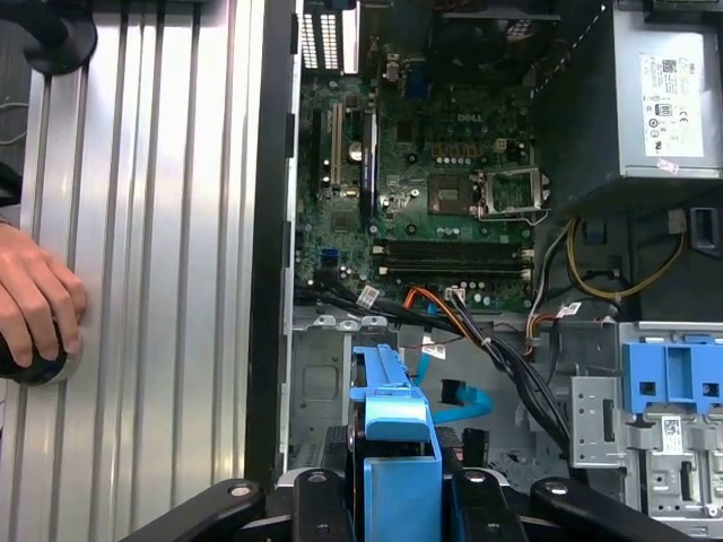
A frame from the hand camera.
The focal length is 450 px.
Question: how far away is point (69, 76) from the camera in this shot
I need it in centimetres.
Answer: 48.9

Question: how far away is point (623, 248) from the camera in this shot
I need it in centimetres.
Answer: 46.7

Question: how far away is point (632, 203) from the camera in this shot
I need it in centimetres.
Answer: 39.1

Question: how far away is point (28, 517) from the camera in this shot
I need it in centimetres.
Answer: 43.6

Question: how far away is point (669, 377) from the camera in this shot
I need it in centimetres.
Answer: 29.5

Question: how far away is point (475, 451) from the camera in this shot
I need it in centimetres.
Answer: 27.5

